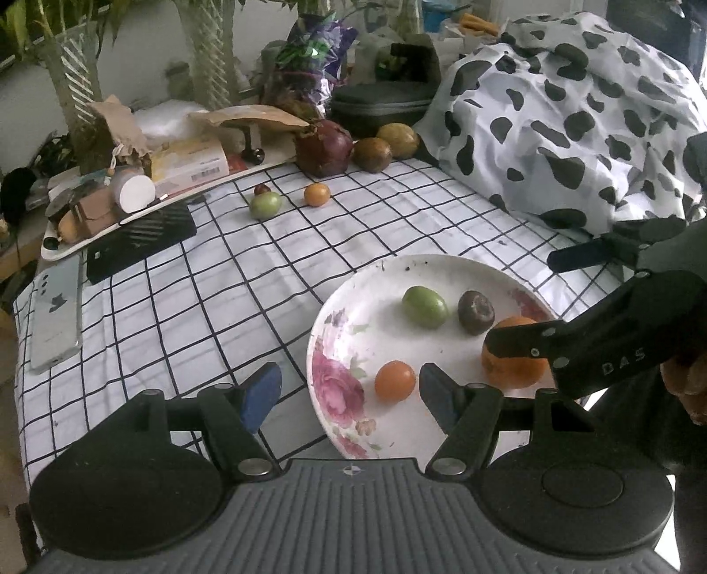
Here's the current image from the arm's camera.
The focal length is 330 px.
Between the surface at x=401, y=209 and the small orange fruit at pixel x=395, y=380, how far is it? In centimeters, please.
around 22.5 centimeters
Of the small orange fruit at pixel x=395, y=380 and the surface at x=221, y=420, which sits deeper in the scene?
the small orange fruit at pixel x=395, y=380
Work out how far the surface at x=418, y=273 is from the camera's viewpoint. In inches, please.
around 10.8 inches
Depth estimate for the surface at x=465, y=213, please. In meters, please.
around 0.374 meters
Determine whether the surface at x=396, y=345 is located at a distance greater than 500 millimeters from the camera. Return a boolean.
false
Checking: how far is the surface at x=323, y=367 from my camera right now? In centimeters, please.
around 21.7 centimeters
